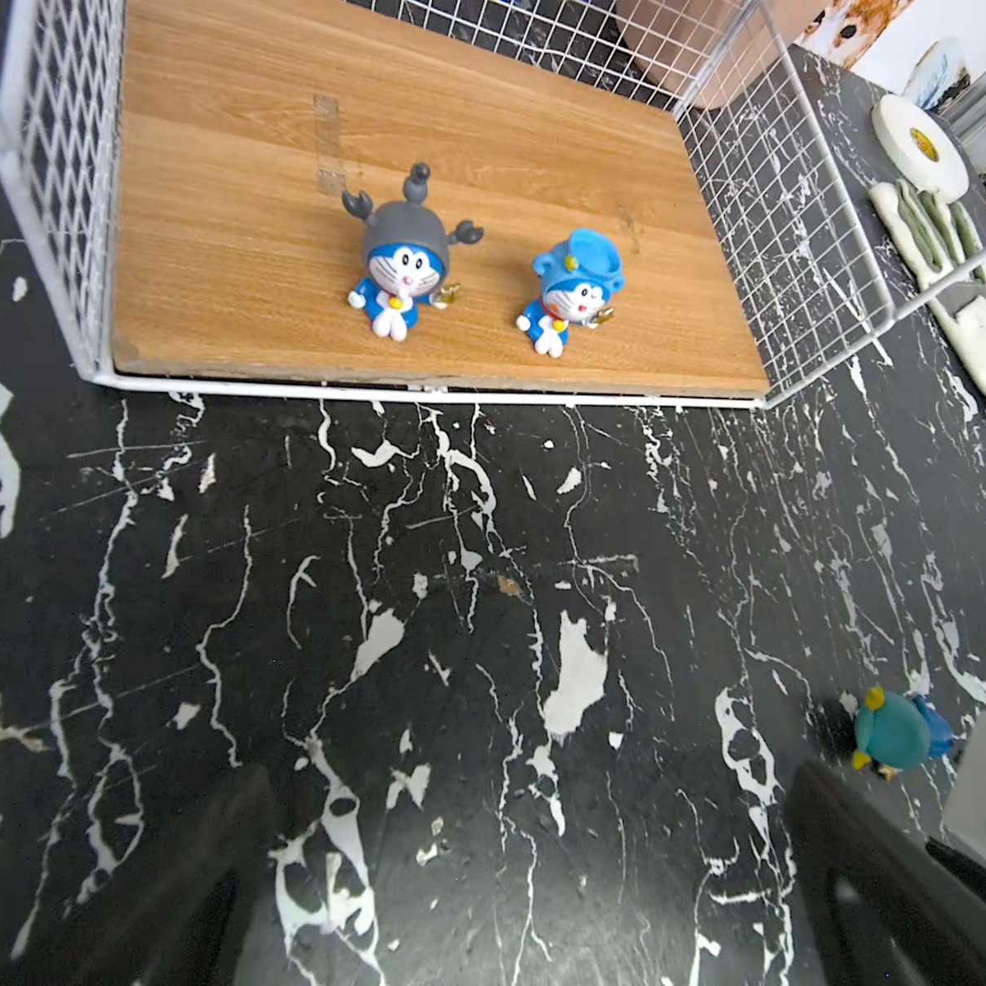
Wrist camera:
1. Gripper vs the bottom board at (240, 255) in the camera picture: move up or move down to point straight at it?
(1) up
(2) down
1
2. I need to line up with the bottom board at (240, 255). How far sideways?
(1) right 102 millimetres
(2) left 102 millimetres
2
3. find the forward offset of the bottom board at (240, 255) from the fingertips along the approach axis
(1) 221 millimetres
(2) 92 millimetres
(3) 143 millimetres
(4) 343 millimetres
3
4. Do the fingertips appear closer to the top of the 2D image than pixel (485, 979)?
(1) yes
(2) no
1
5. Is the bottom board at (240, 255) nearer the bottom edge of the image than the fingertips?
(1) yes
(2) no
2
